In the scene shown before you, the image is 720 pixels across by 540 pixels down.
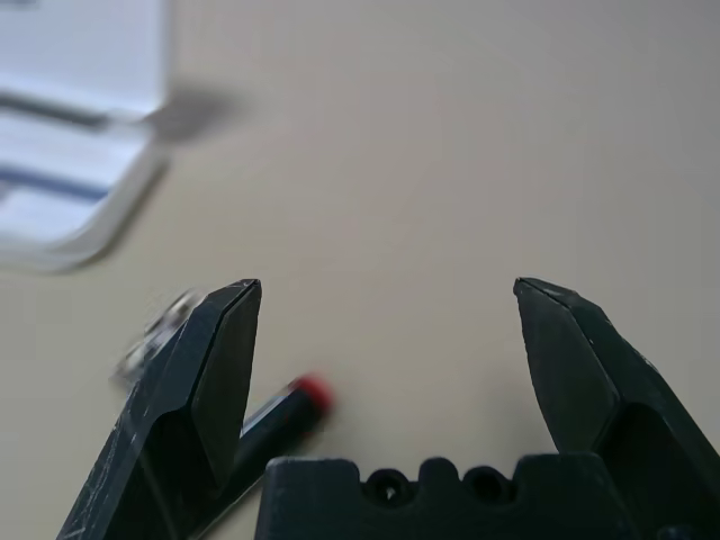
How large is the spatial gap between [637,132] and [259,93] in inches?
10.74

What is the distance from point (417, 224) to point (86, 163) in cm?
17.4

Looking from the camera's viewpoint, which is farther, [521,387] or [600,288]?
[600,288]

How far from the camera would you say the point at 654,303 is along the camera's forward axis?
225 mm

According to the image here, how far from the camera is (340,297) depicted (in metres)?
0.202

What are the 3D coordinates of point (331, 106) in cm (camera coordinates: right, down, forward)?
(-1.4, -10.7, 29.0)

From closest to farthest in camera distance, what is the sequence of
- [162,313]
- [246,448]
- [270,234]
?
[246,448]
[162,313]
[270,234]

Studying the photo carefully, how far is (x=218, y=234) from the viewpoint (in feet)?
0.708

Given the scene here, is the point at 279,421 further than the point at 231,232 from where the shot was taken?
No

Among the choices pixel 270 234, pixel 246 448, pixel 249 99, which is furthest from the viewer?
pixel 249 99

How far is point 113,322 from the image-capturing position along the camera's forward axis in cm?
18.2

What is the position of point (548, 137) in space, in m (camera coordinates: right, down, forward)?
(0.135, -0.090, 0.303)

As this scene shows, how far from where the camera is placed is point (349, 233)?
226 mm

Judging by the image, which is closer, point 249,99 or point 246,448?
point 246,448

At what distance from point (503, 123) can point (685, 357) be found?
18.2cm

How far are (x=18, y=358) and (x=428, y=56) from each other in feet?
1.079

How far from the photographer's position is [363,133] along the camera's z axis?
10.91 inches

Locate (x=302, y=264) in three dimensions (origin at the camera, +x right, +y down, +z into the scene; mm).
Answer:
(-24, -2, 211)

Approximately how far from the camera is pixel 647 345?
0.208 m

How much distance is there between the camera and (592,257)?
23.9cm

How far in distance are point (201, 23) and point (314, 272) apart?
24.4cm

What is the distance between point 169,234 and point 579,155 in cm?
26.1

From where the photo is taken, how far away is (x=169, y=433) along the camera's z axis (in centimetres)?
7.4
